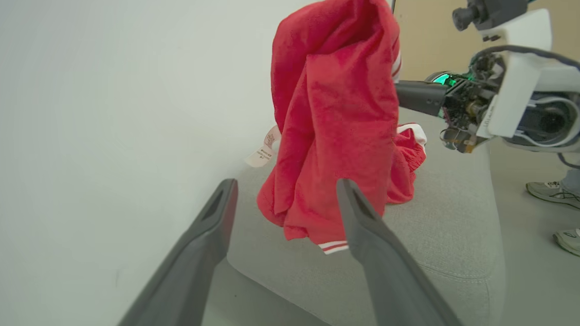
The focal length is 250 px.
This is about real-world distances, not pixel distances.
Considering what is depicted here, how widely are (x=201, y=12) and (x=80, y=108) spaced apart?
283 millimetres

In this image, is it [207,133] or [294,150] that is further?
[207,133]

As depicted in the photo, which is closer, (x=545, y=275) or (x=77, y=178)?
(x=77, y=178)

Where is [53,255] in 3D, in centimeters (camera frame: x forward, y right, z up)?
(39.2, -38.1, -15.0)

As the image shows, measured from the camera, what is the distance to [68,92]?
0.347 metres

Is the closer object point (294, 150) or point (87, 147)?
point (294, 150)

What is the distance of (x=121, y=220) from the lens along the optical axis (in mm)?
475

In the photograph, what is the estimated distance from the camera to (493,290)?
35.2cm

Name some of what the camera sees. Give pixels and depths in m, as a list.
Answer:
- garment (333, 101): 0.177 m
- seat (451, 239): 0.382 m

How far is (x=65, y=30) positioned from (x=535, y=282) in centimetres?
117.9

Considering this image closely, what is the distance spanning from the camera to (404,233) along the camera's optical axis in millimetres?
400

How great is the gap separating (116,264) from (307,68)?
54.5 centimetres

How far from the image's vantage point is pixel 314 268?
45.3cm

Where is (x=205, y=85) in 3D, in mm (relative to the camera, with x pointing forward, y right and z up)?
(546, -185, 171)

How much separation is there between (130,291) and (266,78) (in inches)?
23.89

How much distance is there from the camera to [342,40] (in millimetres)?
168

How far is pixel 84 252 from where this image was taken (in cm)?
43.3

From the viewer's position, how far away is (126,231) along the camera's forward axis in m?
0.491
